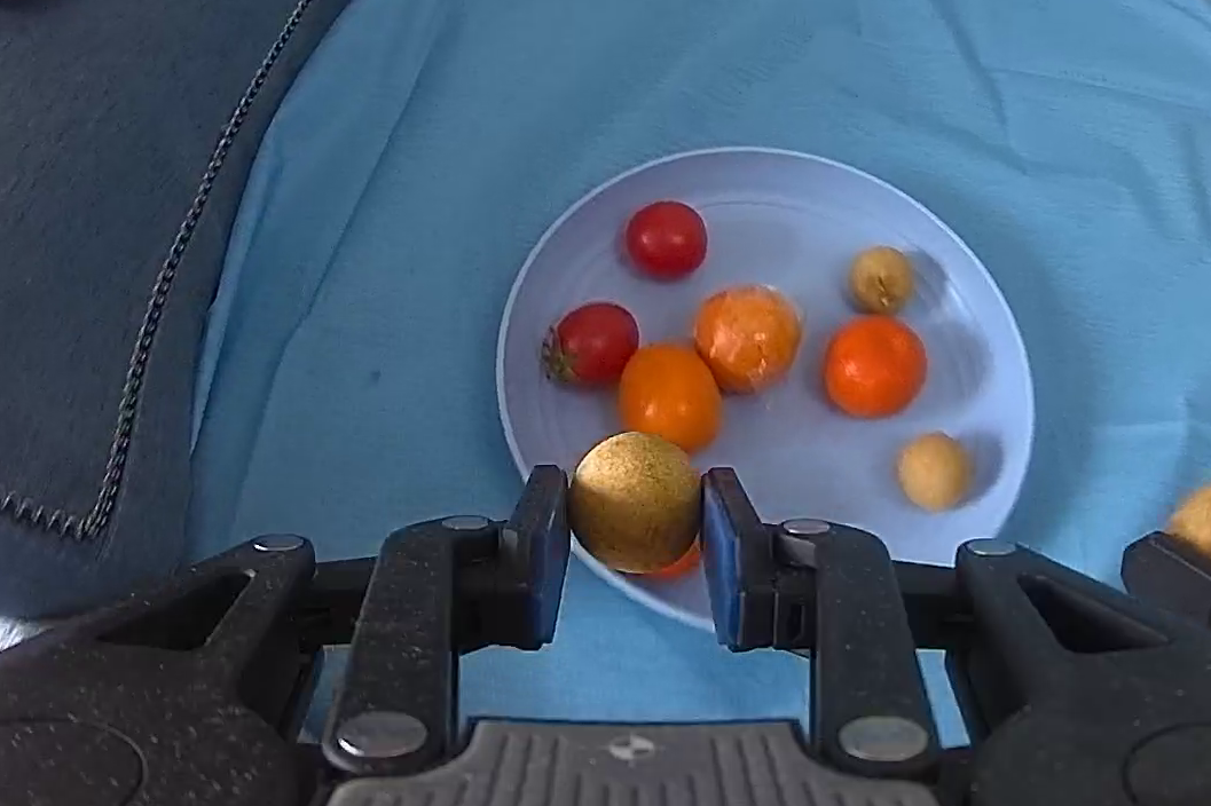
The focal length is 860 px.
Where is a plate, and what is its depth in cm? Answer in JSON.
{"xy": [999, 339], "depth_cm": 31.0}
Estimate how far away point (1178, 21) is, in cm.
45.9
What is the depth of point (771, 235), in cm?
34.7
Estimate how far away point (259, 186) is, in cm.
34.3
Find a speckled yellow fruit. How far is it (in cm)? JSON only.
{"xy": [637, 516], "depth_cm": 13.1}
